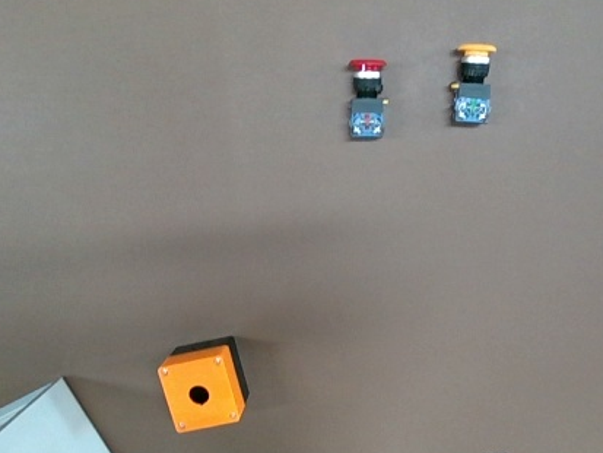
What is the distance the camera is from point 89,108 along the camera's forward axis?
63.1 cm

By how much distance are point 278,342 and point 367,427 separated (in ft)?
0.489

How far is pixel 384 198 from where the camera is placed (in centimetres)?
61.6

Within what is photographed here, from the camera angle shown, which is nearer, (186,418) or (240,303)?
(186,418)

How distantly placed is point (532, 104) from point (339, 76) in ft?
0.675

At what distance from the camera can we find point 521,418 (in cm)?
63.9

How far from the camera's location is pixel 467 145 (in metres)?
0.599

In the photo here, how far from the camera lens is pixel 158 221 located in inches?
25.30

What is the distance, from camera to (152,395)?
0.675 meters

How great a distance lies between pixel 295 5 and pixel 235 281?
0.301 metres

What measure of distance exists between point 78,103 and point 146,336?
26.7cm

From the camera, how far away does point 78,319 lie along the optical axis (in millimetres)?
669

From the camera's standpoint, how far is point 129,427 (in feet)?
2.244

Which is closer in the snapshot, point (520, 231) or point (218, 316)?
point (520, 231)

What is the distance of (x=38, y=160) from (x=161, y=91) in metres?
0.156

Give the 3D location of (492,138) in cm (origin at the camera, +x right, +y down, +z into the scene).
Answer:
(20.5, -9.5, 59.5)

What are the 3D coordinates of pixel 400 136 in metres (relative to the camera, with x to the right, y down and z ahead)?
(0.107, -0.096, 0.604)

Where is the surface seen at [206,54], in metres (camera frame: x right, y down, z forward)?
(-0.098, -0.178, 0.611)

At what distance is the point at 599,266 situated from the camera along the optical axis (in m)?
0.604

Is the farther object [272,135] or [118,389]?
[118,389]

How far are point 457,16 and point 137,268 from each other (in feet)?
1.440
